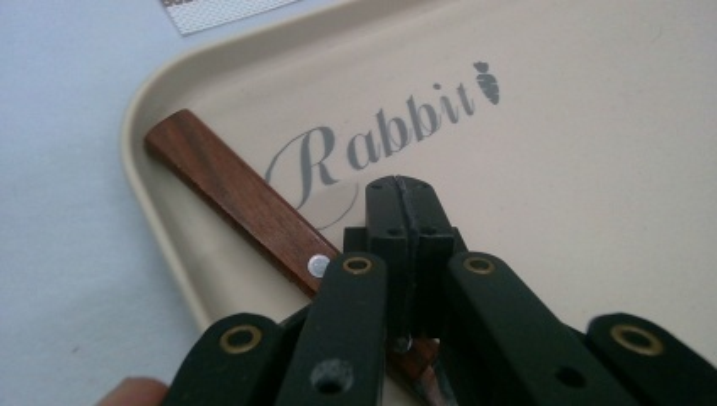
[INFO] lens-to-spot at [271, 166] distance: 4.5 inches.
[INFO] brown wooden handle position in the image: [235, 198]
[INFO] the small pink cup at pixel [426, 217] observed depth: No small pink cup visible.
